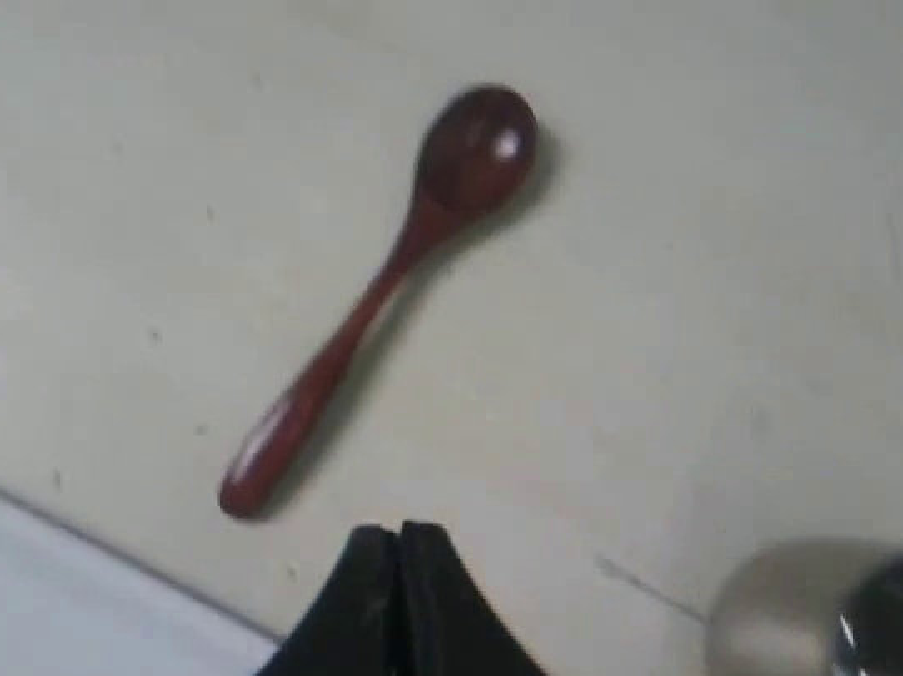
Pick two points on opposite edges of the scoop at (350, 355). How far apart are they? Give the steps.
True span: about 17.8 cm
Edge pixels: (247, 518), (517, 94)
Apparent span = sqrt((517 - 247)^2 + (518 - 94)^2) = 503 px
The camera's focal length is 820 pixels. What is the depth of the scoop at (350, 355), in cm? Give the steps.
Distance from the camera = focal length * true span / apparent span = 820 * 17.8 / 503 = 29.0 cm
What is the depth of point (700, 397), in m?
0.30
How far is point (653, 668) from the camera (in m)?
0.28
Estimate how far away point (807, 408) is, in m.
0.31
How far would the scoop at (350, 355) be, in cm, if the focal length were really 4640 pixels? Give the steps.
Distance from the camera = focal length * true span / apparent span = 4640 * 17.8 / 503 = 164.2 cm
